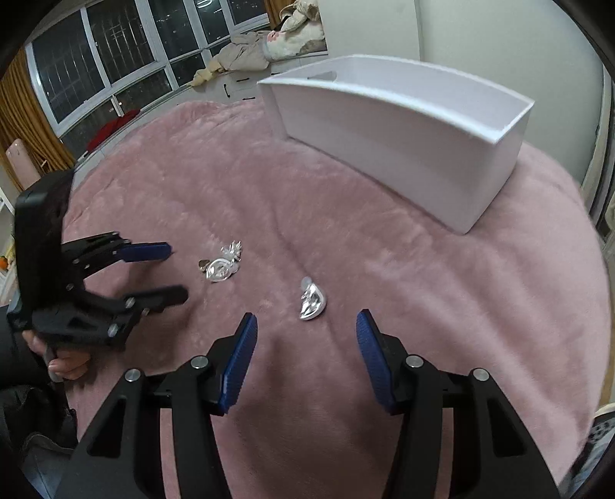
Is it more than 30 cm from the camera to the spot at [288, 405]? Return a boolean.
false

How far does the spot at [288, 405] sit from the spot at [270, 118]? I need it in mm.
341 mm

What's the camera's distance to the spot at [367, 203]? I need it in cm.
19.5 cm

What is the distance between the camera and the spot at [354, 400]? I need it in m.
0.114 m

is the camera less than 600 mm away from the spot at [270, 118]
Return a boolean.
true

